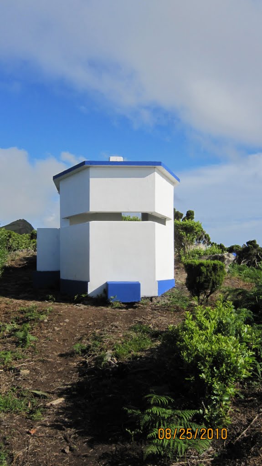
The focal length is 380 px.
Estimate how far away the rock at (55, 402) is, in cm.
501.6
